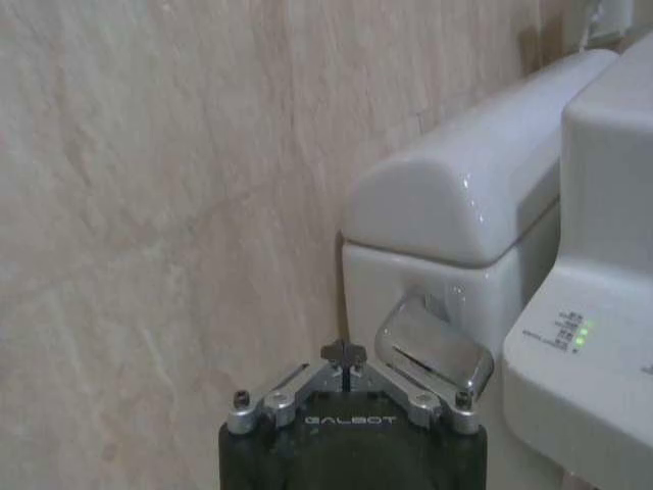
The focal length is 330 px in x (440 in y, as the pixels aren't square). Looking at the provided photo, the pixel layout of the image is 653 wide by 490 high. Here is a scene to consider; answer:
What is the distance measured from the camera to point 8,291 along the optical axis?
20.4cm

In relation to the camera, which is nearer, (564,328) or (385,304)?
(564,328)

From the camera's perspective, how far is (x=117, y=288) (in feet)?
0.786

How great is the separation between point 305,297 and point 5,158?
0.781ft

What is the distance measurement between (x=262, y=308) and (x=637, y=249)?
0.893ft

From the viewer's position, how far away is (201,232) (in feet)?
0.907

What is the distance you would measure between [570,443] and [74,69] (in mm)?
329

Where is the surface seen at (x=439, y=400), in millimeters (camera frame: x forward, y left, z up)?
(124, -41, -42)

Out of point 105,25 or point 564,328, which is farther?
point 105,25

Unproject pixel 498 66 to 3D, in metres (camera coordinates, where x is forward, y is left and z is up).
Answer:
(0.595, -0.306, 0.252)

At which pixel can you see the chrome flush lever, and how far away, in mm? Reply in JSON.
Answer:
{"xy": [434, 352], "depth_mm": 213}

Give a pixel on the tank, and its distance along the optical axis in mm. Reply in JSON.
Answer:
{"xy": [459, 203], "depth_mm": 229}

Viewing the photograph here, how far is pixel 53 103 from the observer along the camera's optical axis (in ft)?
0.703

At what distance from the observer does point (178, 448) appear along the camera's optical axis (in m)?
0.267

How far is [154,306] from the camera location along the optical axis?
25.5 cm

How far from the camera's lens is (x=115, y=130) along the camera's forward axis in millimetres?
236

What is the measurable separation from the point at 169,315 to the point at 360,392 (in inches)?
7.29

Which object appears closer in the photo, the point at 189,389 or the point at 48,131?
the point at 48,131

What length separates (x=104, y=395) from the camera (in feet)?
0.772
